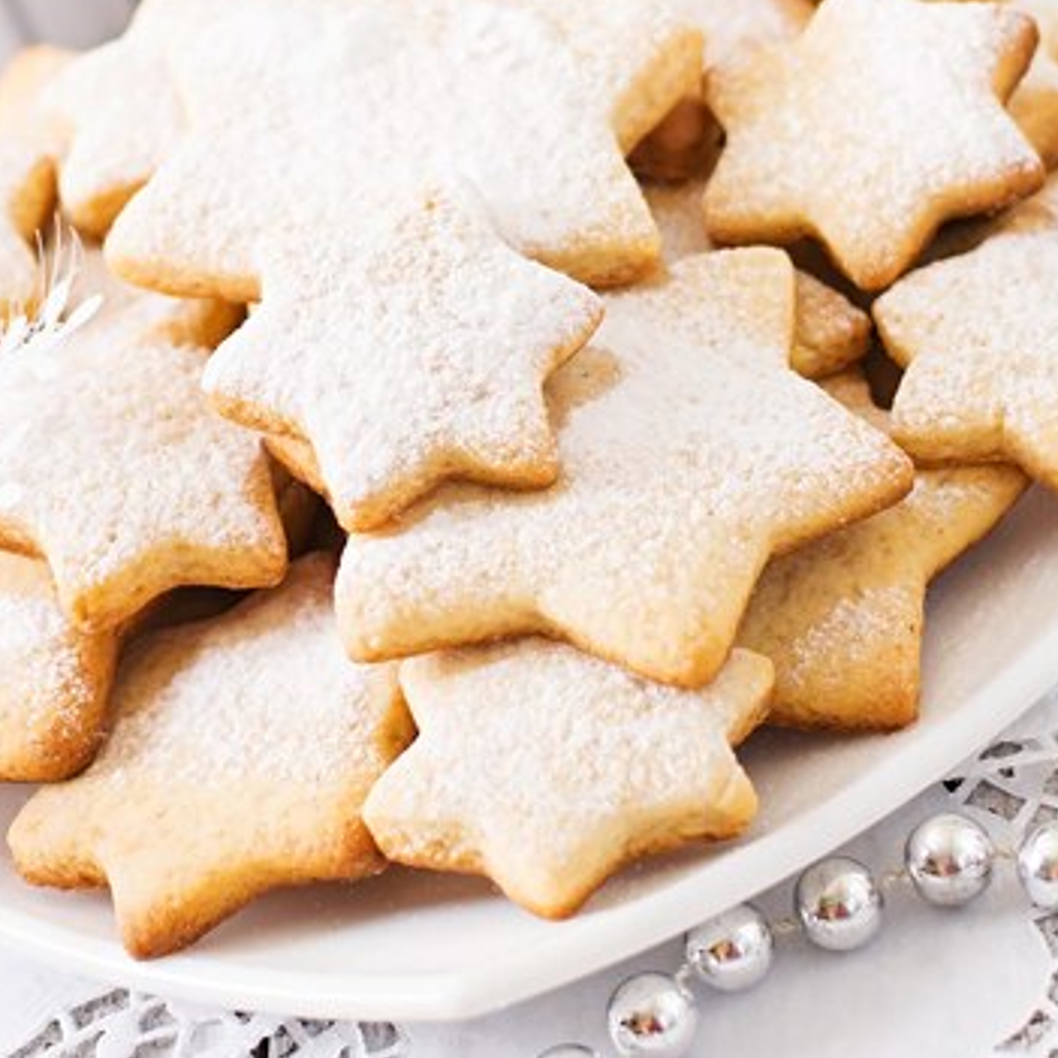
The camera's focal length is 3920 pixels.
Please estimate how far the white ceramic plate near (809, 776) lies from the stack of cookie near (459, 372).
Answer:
roughly 7.2 centimetres
